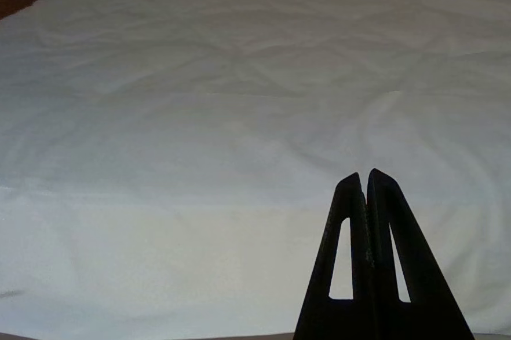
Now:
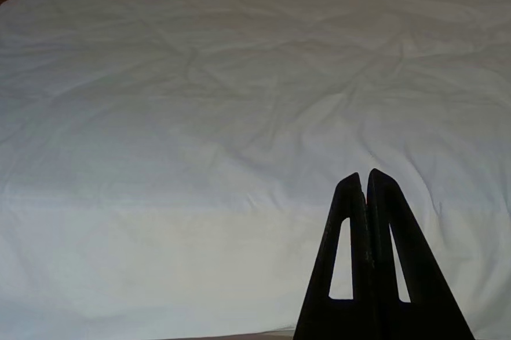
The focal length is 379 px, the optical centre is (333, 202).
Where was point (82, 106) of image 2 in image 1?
[133, 103]
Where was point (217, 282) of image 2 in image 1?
[273, 280]
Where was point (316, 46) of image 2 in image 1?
[359, 44]
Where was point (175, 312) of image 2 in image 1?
[226, 311]
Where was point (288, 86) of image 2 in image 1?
[340, 83]
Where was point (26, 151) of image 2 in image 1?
[82, 149]
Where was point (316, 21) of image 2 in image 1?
[353, 19]
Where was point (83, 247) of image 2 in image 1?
[139, 245]
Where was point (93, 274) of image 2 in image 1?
[147, 272]
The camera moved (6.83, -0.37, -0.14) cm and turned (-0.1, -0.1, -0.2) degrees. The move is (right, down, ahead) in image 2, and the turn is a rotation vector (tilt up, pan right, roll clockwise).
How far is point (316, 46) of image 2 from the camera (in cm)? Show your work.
Same point in image 1: (359, 44)
Lens distortion: small
With the camera's turn undone = (359, 44) rotated by (0.1, 0.1, 0.2) degrees = (360, 43)
Shift in x = 360 − 316 = 44 px
Pixels from centre = 360 − 333 = 27 px
Depth = (focal length × move right − pixels from centre × move ahead) ÷ shift = (379 × 6.83 − 27 × (-0.14)) ÷ 44 = (2588.57 − (-3.78)) ÷ 44 = 2592.35 ÷ 44 = 58.9 cm
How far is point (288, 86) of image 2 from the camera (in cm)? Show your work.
Same point in image 1: (340, 83)
Lens distortion: small
With the camera's turn undone = (340, 83) rotated by (0.1, 0.1, 0.2) degrees = (341, 82)
Shift in x = 341 − 288 = 53 px
Pixels from centre = 341 − 333 = 8 px
Depth = (focal length × move right − pixels from centre × move ahead) ÷ shift = (379 × 6.83 − 8 × (-0.14)) ÷ 53 = (2588.57 − (-1.12)) ÷ 53 = 2589.69 ÷ 53 = 48.9 cm
